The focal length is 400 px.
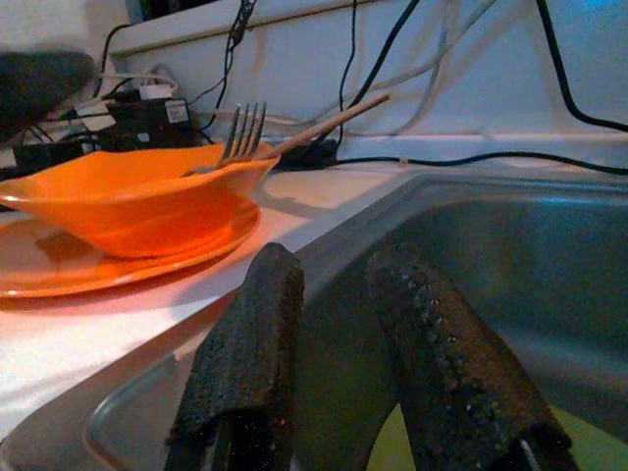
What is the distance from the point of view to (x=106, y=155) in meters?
0.36

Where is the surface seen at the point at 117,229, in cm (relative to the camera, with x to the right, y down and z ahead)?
(-11.6, -0.1, 23.2)

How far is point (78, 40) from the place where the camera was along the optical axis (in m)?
0.71

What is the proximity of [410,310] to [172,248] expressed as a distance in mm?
218

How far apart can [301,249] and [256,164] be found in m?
0.07

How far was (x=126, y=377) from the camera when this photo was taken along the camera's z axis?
0.528ft

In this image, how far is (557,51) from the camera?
37.4cm

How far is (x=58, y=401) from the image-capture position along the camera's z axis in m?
0.15

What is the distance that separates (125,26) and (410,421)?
84.8cm

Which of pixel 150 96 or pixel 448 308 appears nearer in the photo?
pixel 448 308

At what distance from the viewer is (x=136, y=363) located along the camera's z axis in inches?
6.68

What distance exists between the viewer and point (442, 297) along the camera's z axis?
73 millimetres

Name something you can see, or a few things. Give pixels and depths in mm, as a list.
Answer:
- fork (240, 137): 294 mm
- orange bowl (137, 200): 215 mm
- orange plate (60, 270): 258 mm

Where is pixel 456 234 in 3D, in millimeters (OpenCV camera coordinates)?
(133, 3, 370)

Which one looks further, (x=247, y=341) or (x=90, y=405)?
(x=90, y=405)

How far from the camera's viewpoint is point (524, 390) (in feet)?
0.19

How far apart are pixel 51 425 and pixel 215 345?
11.3cm

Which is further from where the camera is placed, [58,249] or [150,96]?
[150,96]
